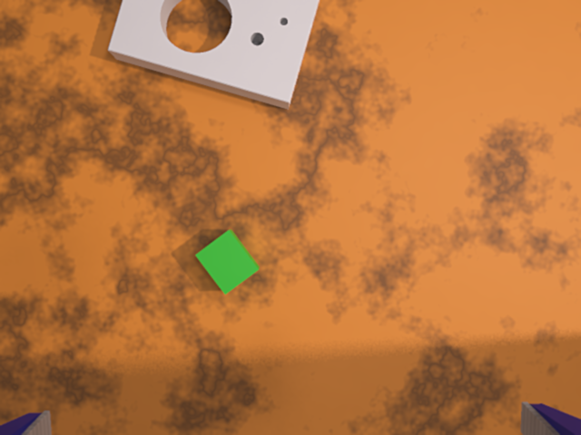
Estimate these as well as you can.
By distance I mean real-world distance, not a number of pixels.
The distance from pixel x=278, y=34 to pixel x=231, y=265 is 131 millimeters.
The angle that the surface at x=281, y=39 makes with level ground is 0 deg.
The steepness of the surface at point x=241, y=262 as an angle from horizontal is 0 deg.
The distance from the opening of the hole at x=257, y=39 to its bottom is 15 millimeters.
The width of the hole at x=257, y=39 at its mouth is 8 millimeters.
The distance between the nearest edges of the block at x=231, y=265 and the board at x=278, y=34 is 78 millimeters.
